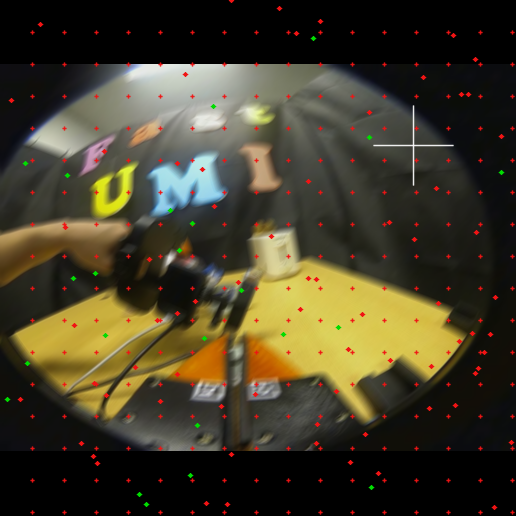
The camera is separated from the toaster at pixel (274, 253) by 528 mm.
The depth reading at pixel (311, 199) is 755 mm.
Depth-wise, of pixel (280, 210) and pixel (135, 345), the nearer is pixel (135, 345).
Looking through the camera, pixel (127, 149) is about 597 mm away.
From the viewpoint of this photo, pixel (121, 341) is 213 mm away.
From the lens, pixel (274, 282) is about 515 mm away.
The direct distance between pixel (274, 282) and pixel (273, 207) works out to 427 mm.
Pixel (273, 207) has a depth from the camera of 762 mm.
